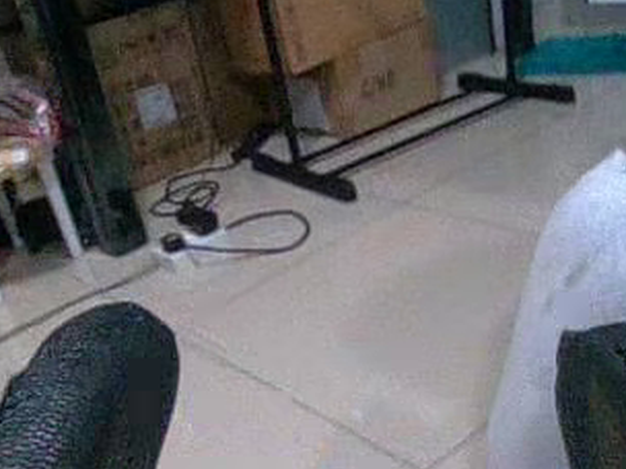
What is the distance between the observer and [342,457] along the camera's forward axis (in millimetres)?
1029

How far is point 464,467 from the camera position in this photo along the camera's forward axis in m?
0.971

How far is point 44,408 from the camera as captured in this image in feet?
0.237

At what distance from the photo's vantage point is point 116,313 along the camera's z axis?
9.9 centimetres

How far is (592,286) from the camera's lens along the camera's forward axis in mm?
650
